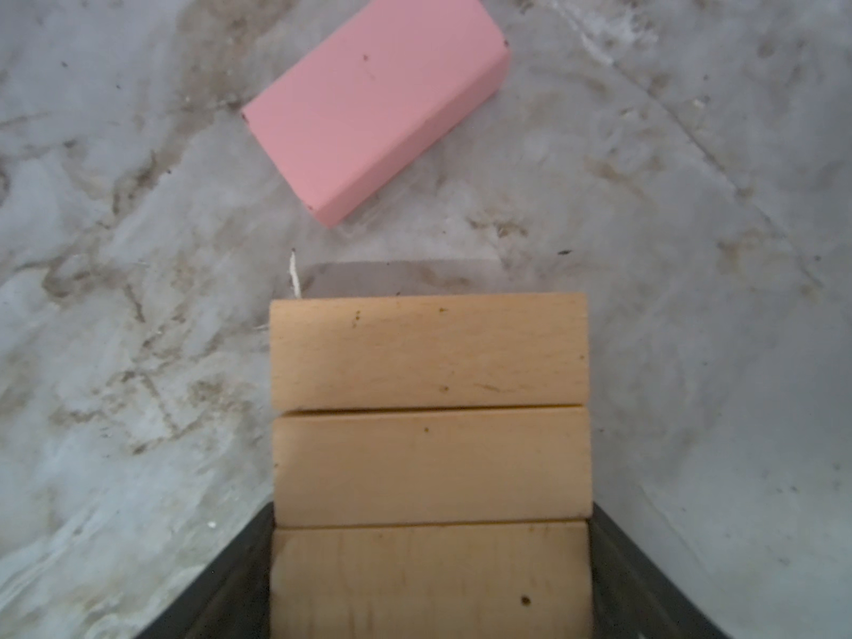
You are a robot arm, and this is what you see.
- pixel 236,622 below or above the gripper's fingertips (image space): below
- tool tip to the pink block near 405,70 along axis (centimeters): 4
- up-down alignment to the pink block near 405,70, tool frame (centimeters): up by 10
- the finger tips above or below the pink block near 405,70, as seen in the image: below
